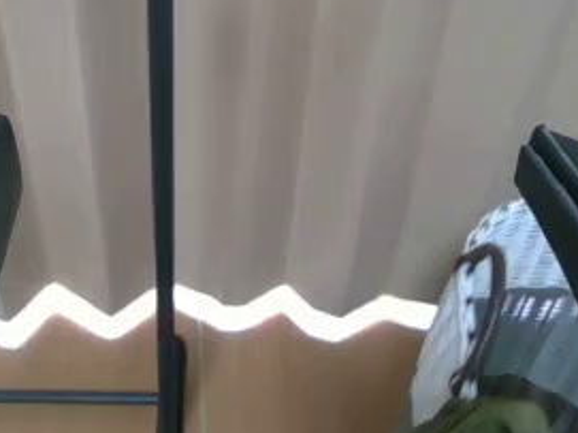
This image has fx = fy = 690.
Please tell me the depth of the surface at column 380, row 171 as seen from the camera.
I'd estimate 101.5 centimetres.

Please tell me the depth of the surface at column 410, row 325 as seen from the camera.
I'd estimate 121.7 centimetres.

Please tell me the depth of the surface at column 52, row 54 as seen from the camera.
I'd estimate 78.8 centimetres.

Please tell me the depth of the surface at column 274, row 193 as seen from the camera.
I'd estimate 101.2 centimetres.

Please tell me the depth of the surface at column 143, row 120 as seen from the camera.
I'd estimate 89.9 centimetres.

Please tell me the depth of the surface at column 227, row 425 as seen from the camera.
I'd estimate 104.3 centimetres.

